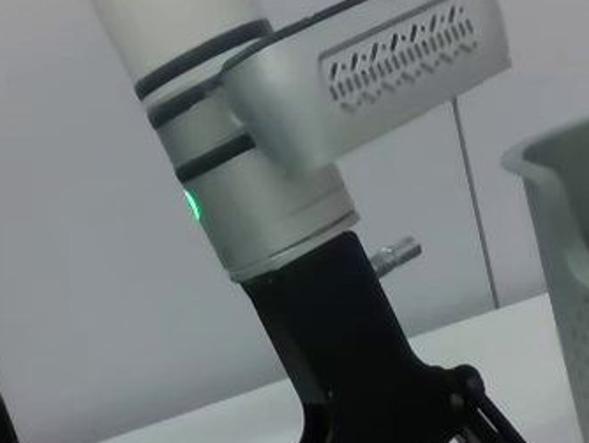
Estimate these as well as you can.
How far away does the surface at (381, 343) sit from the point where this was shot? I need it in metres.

0.423 metres.

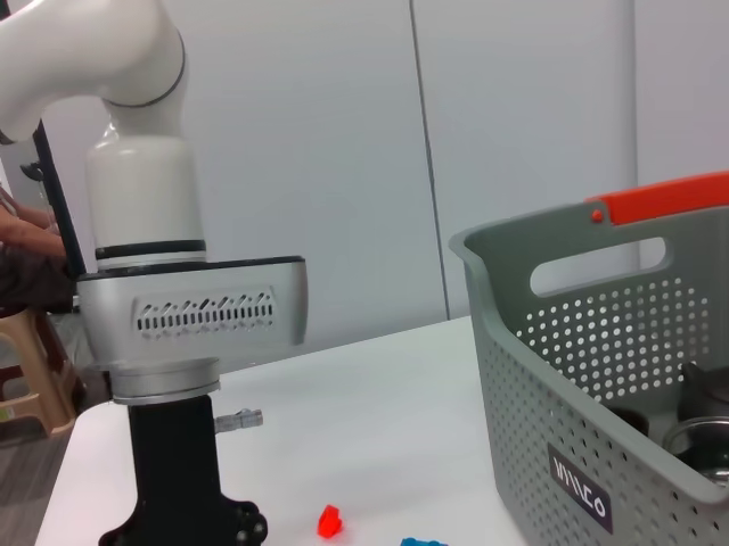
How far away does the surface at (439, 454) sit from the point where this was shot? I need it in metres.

0.562 metres.

